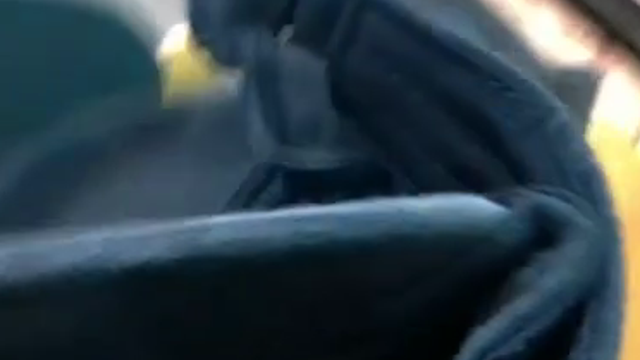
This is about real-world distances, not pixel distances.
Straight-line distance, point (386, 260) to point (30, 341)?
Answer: Around 5.8 centimeters
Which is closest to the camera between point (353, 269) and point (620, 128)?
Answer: Point (353, 269)
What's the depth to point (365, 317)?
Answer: Around 8.4 centimeters
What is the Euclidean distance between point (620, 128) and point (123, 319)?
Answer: Around 43.4 centimeters
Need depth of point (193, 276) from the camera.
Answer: Around 8.5 centimeters
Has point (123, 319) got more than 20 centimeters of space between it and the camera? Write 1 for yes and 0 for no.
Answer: 0
